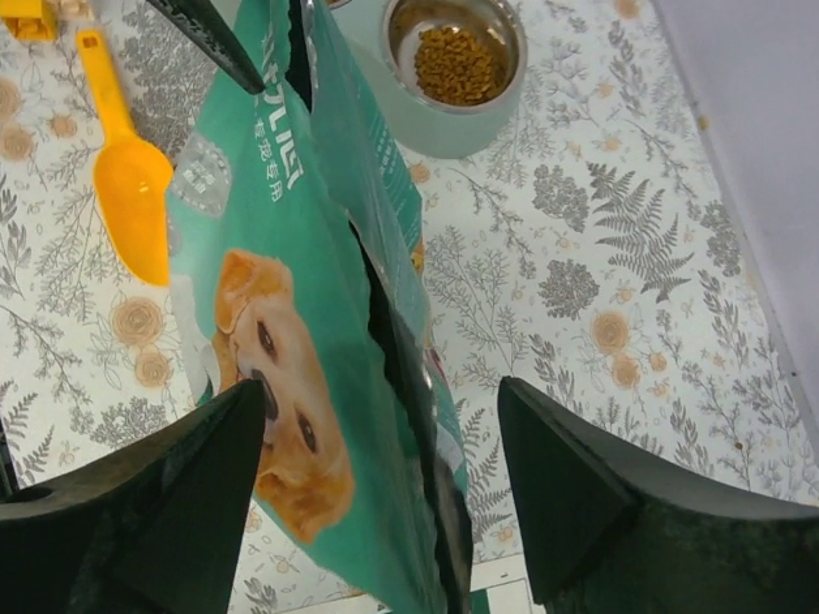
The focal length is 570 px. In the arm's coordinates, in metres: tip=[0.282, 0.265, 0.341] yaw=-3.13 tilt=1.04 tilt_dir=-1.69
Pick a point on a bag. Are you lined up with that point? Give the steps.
Bag: pixel (299, 296)
Spot straight below the gripper: (371, 389)
Offset right in the picture ≈ -0.020 m
Offset up in the picture ≈ 0.030 m
Picture right, in the arm's axes = (cos(yaw), sin(yaw)) = (cos(-3.13), sin(-3.13)) = (-1.000, -0.012)
Picture up, in the arm's axes = (-sin(yaw), cos(yaw)) = (0.012, -1.000)
Move = offset right * picture right + offset up * picture up = -0.020 * (-1.000, -0.012) + 0.030 * (0.012, -1.000) = (0.020, -0.030) m
Goal = tip + move = (0.282, 0.265) + (0.020, -0.030) = (0.302, 0.235) m
Distance to move = sqrt(0.020^2 + (-0.030)^2) = 0.036 m
Lined up (within 0.02 m)? 0.036 >= 0.02, so no
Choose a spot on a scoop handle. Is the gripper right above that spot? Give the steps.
Scoop handle: pixel (95, 59)
Spot straight below the gripper: (371, 389)
Offset right in the picture ≈ -0.171 m
Offset up in the picture ≈ 0.271 m
Picture right, in the arm's axes = (cos(yaw), sin(yaw)) = (cos(-3.13), sin(-3.13)) = (-1.000, -0.012)
Picture up, in the arm's axes = (-sin(yaw), cos(yaw)) = (0.012, -1.000)
Move = offset right * picture right + offset up * picture up = -0.171 * (-1.000, -0.012) + 0.271 * (0.012, -1.000) = (0.174, -0.269) m
Goal = tip + move = (0.282, 0.265) + (0.174, -0.269) = (0.456, -0.004) m
Distance to move = sqrt(0.174^2 + (-0.269)^2) = 0.320 m
Lined up (within 0.02 m)? 0.320 >= 0.02, so no
